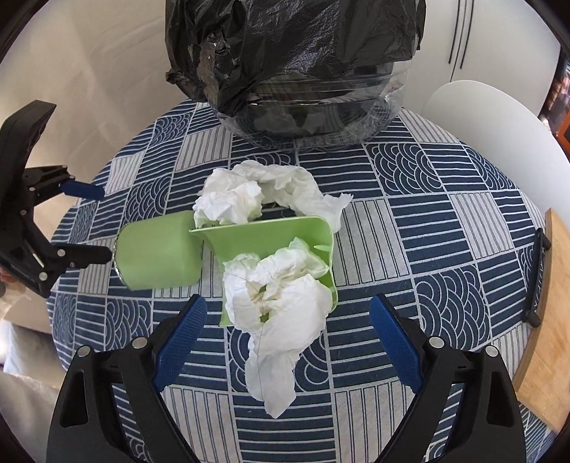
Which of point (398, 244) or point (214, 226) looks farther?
point (398, 244)

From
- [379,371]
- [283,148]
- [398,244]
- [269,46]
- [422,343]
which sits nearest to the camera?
[422,343]

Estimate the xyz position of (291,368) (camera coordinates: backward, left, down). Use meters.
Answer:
(-0.103, -0.003, 0.073)

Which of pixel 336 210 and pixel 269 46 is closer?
pixel 269 46

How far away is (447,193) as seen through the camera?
0.180 metres

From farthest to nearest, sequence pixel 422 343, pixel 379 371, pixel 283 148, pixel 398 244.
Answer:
pixel 283 148, pixel 398 244, pixel 379 371, pixel 422 343

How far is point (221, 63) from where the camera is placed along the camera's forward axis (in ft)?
0.386

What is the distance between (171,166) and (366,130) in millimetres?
231

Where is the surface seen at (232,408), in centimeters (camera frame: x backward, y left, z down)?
(-12.2, 3.8, 12.9)

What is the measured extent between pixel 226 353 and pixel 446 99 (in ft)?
1.556

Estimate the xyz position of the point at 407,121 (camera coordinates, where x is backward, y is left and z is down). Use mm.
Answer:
(-236, -161, -146)

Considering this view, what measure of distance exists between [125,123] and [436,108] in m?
0.671

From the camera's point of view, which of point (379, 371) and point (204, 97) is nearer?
point (379, 371)

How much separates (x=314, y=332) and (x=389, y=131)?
23.8 cm

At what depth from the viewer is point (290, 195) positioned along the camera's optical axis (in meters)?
0.178

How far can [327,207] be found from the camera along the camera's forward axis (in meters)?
0.167

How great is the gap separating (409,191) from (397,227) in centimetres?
4.4

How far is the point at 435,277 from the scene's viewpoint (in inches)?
5.79

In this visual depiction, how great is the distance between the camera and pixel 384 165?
0.204 m

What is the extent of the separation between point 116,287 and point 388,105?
335 mm

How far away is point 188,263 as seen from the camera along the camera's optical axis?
0.159m

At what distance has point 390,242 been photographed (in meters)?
0.167

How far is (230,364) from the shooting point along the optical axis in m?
0.139
